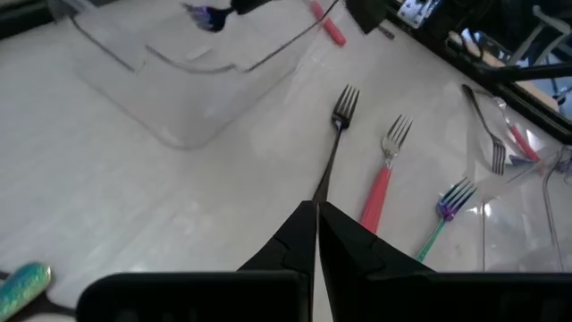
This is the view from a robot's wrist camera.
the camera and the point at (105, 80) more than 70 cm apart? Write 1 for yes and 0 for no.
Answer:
0
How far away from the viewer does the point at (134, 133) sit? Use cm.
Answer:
28.7 cm, roughly.
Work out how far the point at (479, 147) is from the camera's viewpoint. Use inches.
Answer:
About 19.3 in.
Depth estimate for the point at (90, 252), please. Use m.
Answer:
It's about 0.218 m away.
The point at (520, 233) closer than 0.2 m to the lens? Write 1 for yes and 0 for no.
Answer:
0
